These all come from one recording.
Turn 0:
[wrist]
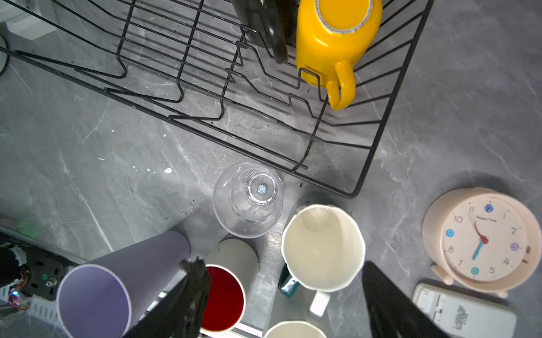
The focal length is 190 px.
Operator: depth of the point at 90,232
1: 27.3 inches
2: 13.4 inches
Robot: 2
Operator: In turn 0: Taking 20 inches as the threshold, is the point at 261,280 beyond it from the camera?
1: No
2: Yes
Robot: 1
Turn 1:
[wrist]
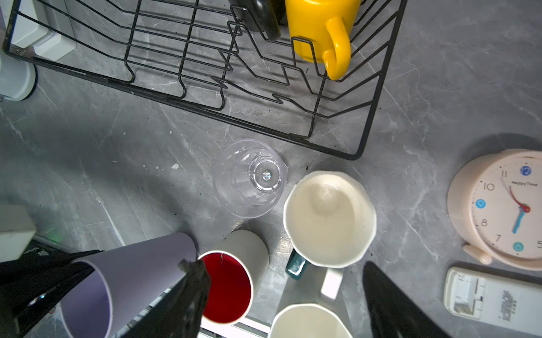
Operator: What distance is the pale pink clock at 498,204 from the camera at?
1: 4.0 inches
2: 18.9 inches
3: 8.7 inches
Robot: 3
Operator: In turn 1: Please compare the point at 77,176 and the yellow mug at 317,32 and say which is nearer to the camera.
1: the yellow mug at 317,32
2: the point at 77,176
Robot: 1
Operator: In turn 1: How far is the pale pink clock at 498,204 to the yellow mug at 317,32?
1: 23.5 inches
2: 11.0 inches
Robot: 2
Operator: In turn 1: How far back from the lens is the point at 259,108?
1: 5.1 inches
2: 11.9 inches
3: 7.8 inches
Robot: 2
